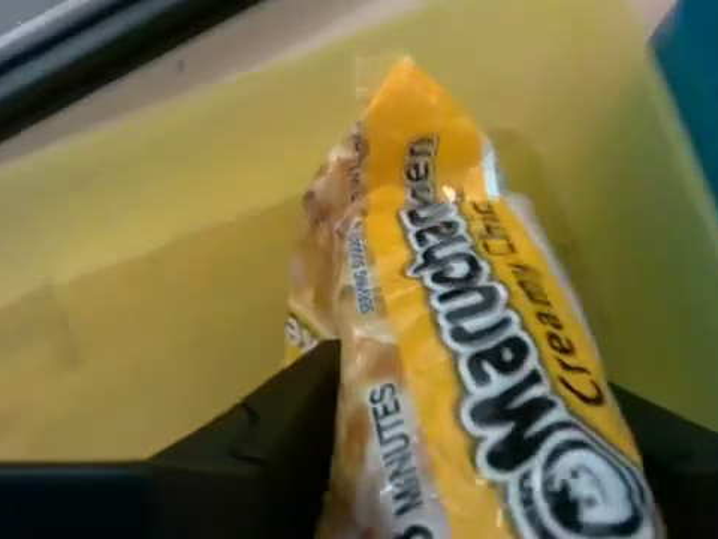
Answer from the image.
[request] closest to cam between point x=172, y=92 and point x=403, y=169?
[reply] Point x=403, y=169.
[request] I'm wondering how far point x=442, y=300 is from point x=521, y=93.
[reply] About 12.8 cm.
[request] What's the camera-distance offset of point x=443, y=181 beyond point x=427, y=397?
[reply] About 2.7 cm.
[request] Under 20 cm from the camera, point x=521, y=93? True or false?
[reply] True.
